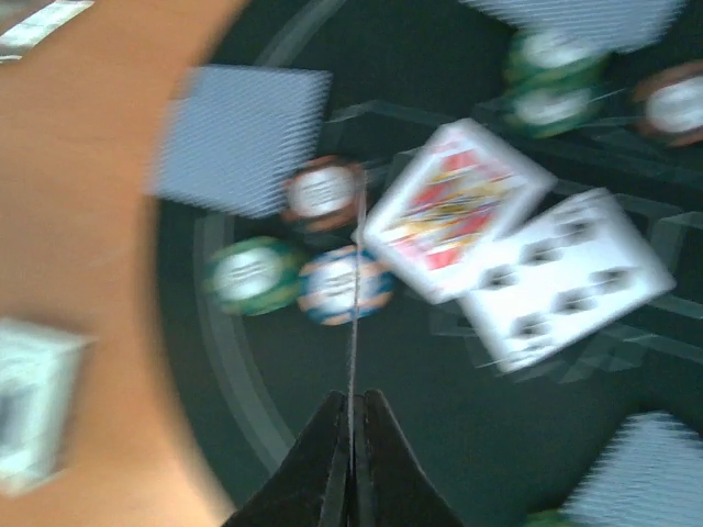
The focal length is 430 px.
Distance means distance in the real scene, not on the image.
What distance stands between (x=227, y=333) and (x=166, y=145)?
12.6cm

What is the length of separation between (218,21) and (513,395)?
30.0cm

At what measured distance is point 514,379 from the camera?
0.23 metres

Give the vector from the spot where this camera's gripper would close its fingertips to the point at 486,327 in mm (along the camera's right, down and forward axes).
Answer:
(71, 1, 136)

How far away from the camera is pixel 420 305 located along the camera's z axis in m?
0.24

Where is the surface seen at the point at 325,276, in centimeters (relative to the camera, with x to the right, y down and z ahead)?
(-1.5, 0.7, 23.7)

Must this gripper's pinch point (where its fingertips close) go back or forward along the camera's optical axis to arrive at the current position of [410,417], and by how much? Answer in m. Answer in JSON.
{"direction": "forward", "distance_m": 0.138}

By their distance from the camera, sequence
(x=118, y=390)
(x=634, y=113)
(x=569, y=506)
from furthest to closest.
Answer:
(x=118, y=390)
(x=634, y=113)
(x=569, y=506)

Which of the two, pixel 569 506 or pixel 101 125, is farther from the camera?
pixel 101 125

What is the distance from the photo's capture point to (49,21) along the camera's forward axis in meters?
0.31

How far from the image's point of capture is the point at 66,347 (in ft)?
0.89

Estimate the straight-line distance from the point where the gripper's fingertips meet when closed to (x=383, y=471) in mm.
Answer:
36

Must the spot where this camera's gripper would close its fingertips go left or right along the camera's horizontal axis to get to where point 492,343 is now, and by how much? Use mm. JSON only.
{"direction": "right", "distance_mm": 74}

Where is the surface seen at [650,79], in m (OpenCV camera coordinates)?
(0.162, -0.099, 0.230)

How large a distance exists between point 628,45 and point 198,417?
0.32 meters

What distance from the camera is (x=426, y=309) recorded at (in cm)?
23.9

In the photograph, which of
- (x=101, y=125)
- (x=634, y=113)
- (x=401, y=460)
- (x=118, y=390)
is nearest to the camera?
(x=401, y=460)

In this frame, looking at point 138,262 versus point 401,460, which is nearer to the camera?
point 401,460

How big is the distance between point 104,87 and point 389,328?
0.859 ft

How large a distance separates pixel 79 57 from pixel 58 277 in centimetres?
16.1

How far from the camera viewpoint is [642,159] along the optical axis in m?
0.23

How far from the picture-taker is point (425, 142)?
0.823 ft

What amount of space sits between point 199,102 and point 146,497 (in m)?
0.25

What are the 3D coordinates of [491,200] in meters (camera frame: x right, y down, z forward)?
(0.078, -0.035, 0.239)

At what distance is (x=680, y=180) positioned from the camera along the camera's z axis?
222 mm

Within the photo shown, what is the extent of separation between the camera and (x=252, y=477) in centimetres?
24.5
